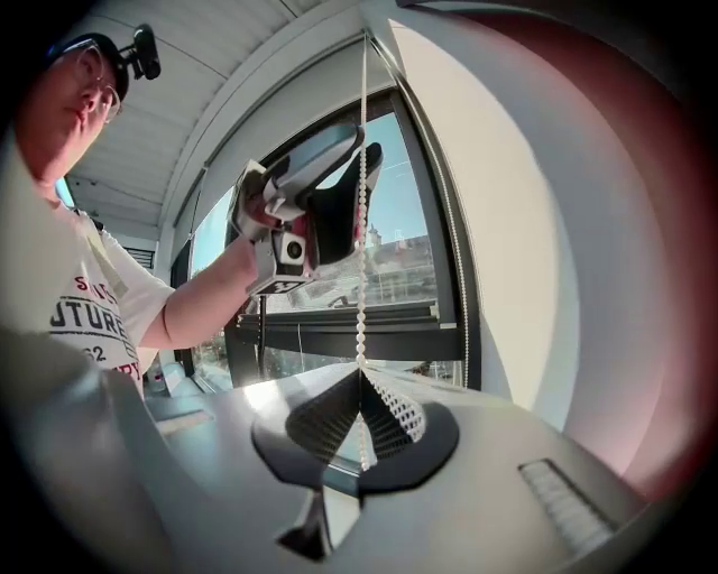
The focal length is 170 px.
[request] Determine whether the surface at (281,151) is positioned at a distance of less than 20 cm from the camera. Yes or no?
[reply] no
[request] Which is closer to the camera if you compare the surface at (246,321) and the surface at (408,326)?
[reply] The closer one is the surface at (408,326).
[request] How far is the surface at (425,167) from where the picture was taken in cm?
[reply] Depth: 33.8 cm.
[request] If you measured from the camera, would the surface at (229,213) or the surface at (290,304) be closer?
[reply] The surface at (229,213) is nearer.
